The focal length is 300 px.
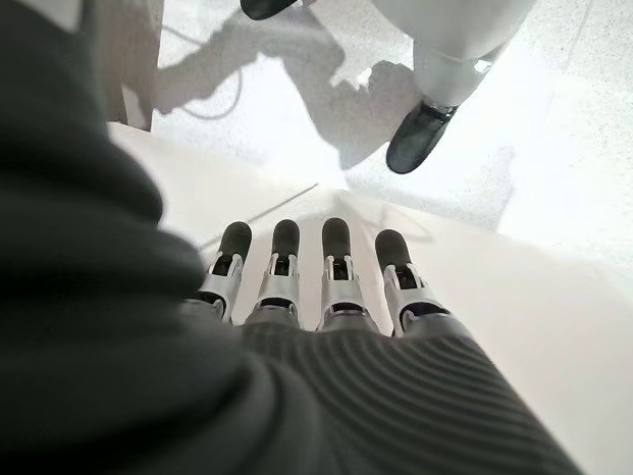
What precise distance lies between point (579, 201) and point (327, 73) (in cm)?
44.1

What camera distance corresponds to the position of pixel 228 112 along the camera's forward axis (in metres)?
0.530

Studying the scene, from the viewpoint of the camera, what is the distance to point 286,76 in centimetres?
50.2

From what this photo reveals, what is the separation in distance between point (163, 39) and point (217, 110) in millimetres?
156

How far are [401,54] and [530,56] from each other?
18.3 cm

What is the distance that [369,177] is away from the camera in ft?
1.754

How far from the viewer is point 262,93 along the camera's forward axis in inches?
20.26

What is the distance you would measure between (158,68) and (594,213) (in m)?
0.769

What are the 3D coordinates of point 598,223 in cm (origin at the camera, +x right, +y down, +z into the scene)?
(43.6, -2.1, 50.0)

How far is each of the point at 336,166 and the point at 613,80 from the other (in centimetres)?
40.4

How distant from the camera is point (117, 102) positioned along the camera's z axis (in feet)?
1.806

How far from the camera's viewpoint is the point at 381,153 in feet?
1.700

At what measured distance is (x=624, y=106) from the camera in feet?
1.479

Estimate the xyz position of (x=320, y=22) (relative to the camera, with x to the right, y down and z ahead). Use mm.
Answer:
(6, -336, 472)

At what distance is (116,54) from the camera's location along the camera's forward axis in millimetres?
529

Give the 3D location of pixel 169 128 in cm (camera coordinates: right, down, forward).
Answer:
(-28.1, -20.9, 55.0)

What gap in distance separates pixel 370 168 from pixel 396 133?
0.223 feet

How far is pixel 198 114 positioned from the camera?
0.537 meters
